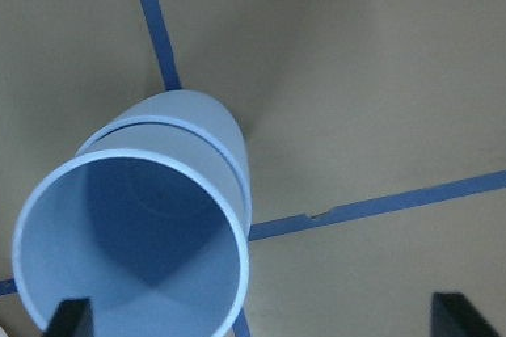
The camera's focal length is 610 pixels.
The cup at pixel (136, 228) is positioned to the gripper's left.
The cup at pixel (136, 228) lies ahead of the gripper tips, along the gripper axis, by 15 cm.
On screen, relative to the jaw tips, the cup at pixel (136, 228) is higher.
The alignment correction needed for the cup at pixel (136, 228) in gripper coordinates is 5 cm left and 3 cm down.
